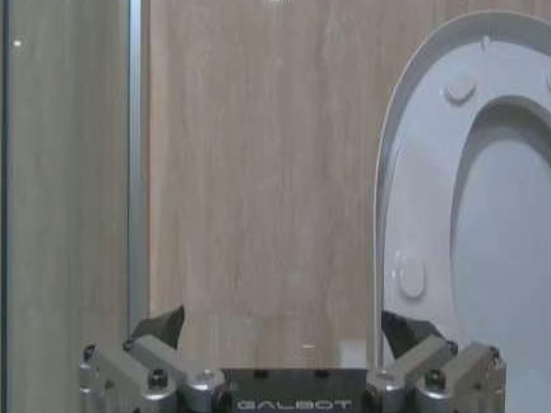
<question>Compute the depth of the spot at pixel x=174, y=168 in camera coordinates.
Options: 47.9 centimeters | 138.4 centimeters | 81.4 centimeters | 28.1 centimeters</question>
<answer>81.4 centimeters</answer>
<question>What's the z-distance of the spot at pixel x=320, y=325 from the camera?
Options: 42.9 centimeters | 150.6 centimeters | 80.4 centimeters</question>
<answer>80.4 centimeters</answer>
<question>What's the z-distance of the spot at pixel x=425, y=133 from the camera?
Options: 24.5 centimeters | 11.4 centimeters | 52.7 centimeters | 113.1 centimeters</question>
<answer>52.7 centimeters</answer>
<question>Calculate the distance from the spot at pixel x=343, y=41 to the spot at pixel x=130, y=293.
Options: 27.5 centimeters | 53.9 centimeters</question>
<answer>53.9 centimeters</answer>
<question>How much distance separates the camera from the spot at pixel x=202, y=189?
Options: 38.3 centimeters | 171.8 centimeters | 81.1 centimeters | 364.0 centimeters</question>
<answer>81.1 centimeters</answer>
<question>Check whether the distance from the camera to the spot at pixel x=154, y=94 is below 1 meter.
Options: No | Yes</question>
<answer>Yes</answer>
